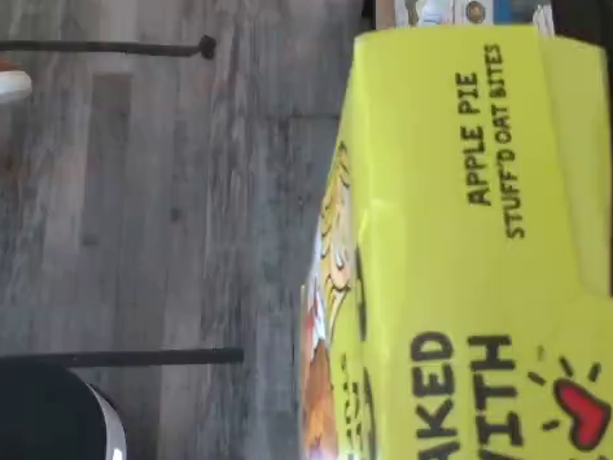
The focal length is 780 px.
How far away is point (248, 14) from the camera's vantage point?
1179 mm

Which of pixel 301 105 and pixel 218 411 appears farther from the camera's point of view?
pixel 301 105

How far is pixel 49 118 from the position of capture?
1.098 meters

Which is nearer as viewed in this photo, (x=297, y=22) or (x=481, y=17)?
(x=481, y=17)

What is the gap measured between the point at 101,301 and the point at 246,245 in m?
0.202

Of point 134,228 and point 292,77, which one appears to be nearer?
point 134,228

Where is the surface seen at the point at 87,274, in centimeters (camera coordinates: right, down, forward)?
(-28.6, 5.8, 101.3)

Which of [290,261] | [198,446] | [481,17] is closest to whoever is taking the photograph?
[481,17]

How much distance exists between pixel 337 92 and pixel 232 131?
6.44 inches

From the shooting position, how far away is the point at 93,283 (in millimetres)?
1008

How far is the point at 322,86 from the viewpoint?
1.137 meters

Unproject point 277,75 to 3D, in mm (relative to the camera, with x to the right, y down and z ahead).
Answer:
(-42, -224, 1141)

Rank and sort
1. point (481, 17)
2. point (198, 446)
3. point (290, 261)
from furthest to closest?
point (290, 261) > point (198, 446) > point (481, 17)

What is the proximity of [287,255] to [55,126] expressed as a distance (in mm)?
377

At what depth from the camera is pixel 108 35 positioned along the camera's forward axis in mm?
1154

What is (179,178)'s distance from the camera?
3.514ft

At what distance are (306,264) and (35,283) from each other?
353 mm

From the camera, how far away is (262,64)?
3.764 ft

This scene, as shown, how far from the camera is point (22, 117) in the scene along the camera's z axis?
1.097 meters

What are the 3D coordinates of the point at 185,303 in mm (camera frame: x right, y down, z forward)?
(-156, 96, 1003)

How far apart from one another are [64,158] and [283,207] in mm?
311

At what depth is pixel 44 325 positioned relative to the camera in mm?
983

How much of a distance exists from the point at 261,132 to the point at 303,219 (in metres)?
0.145
